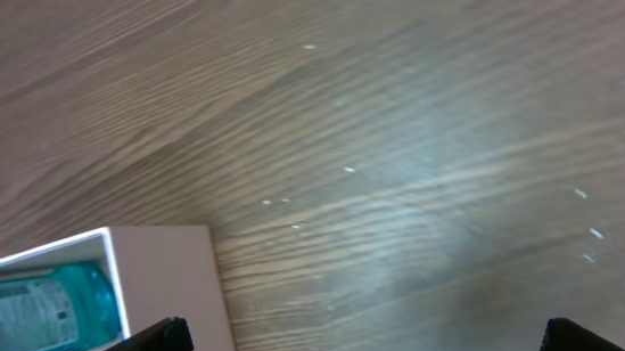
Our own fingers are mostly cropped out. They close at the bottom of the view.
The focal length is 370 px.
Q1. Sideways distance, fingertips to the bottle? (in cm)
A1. Estimate: 23.8 centimetres to the left.

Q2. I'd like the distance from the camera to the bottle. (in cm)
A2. Roughly 28.7 centimetres from the viewpoint.

